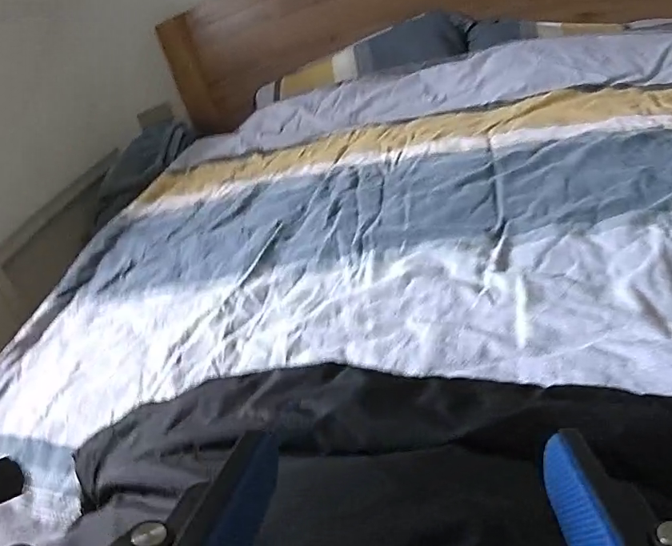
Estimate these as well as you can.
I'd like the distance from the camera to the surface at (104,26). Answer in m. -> 1.61 m.
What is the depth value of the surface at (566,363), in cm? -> 40 cm.
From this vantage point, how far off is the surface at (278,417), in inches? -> 10 in.
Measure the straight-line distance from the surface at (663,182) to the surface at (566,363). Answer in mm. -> 390 mm.
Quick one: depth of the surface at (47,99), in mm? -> 1546 mm.
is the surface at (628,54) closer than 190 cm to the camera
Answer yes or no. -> Yes.
